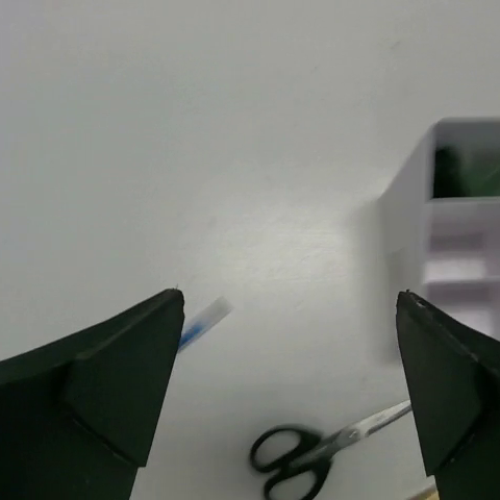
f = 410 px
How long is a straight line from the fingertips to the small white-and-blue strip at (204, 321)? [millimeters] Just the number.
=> 222
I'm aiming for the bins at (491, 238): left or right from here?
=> right
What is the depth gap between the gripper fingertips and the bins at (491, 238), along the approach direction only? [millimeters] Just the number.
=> 159
